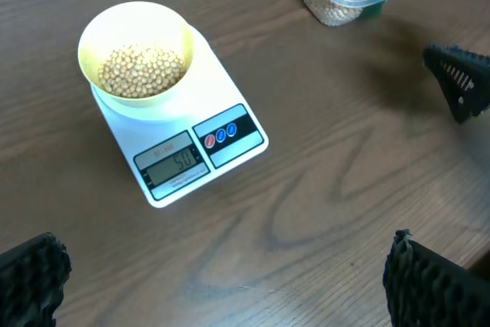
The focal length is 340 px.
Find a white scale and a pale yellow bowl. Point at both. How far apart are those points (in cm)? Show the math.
White scale: pixel (187, 140), depth ≈ 38.0 cm
Pale yellow bowl: pixel (141, 22), depth ≈ 37.9 cm
Gap in the image plane ≈ 14.0 cm
Depth gap = 38.0 − 37.9 = 0.1 cm
Straight-line distance = √(gap in the image plane² + depth gap²) = √(14.0² + 0.1²) = 14.0 cm
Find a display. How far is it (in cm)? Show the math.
Location: (179, 161)
Edge pixels: (150, 178), (192, 155)
Span in the image = √((192 − 150)² + (178 − 155)²) = 48 px
Physical span ≈ 5.1 cm
Distance from the camera = focal length × physical span / span in the image = 340 × 5.1 / 48 = 36.1 cm
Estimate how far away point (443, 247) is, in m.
0.384
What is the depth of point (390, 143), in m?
0.426
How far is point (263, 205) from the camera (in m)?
0.382
